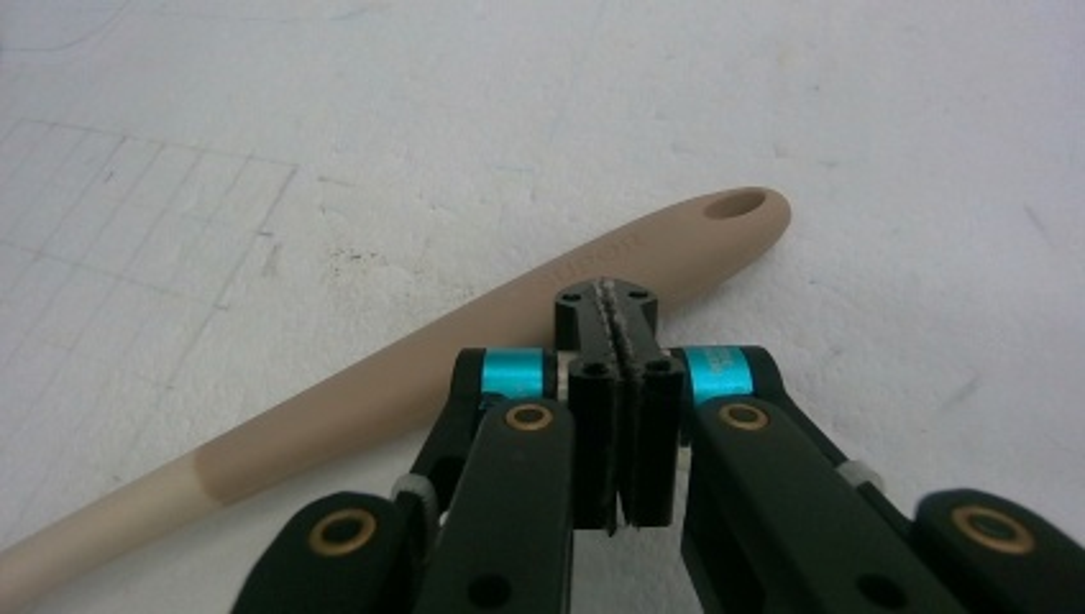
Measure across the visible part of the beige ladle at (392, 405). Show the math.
True span ≈ 1.5 cm
Edge pixels: (371, 357), (405, 432)
Span in the image = √((405 - 371)² + (432 - 357)²) = 82 px
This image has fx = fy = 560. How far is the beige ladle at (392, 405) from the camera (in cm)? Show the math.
Depth = focal length · true span / span in the image = 560 · 1.5 / 82 = 10.2 cm
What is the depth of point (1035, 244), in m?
0.11
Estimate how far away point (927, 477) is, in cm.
10.0
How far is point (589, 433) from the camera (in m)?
0.07
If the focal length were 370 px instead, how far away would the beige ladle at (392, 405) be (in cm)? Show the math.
Depth = focal length · true span / span in the image = 370 · 1.5 / 82 = 6.8 cm
